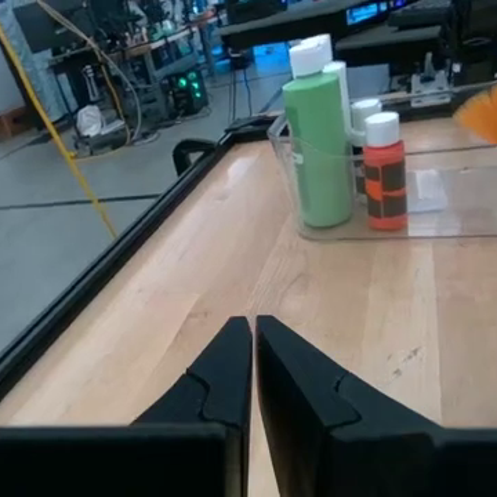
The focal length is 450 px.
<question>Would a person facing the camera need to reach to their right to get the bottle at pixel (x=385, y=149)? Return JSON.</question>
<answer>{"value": "no"}</answer>
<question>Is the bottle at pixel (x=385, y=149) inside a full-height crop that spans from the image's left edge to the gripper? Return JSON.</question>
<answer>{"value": "no"}</answer>
